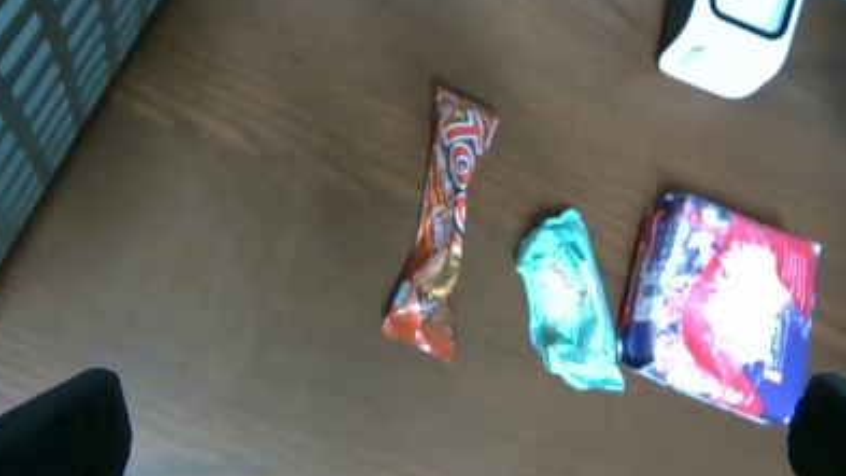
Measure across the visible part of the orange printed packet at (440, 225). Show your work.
Real span: about 17.0 cm
Opposite edges: (417, 344), (465, 99)
Span in the image = sqrt((465 - 417)^2 + (344 - 99)^2) = 250 px
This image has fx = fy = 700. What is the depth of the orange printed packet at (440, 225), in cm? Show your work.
Depth = focal length * real span / span in the image = 700 * 17.0 / 250 = 47.6 cm
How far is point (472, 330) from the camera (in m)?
0.469
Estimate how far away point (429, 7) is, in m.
0.536
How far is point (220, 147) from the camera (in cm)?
45.9
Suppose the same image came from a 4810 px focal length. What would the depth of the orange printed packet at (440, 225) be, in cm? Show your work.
Depth = focal length * real span / span in the image = 4810 * 17.0 / 250 = 327.1 cm
